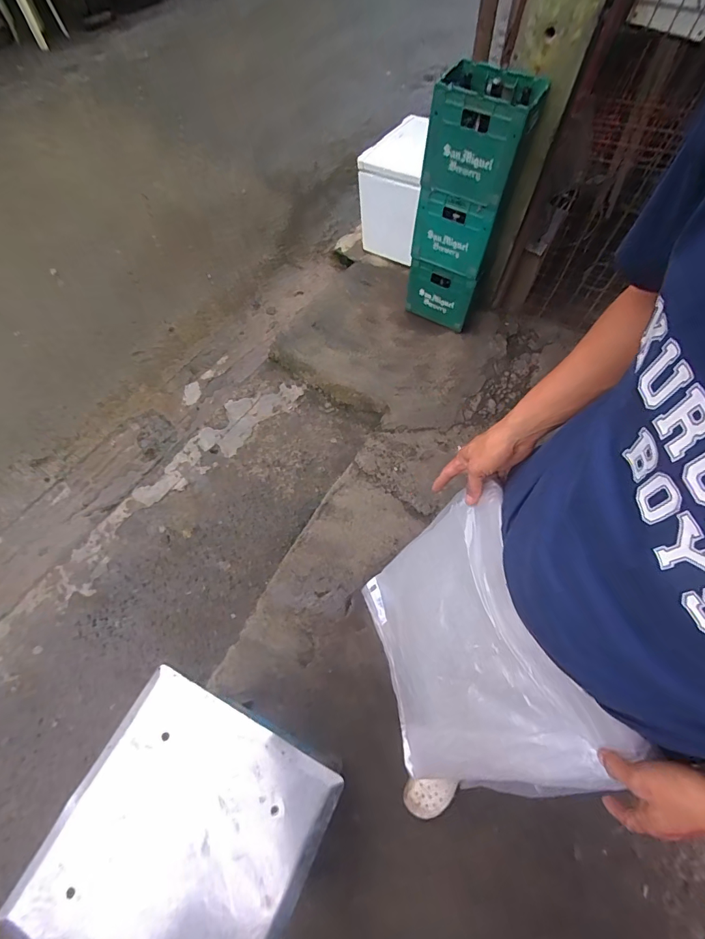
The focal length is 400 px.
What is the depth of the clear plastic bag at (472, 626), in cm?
59.4
